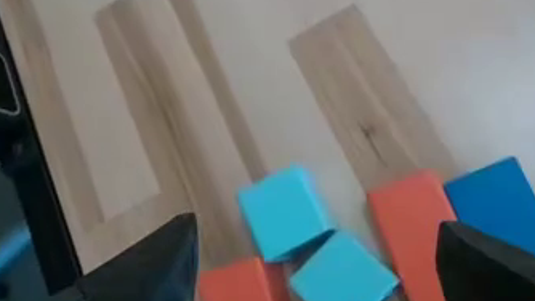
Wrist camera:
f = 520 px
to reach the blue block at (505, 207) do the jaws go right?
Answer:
Yes
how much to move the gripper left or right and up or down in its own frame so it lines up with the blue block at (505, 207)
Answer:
Right 7.8 cm and down 3.3 cm
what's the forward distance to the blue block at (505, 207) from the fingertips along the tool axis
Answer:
8.1 cm
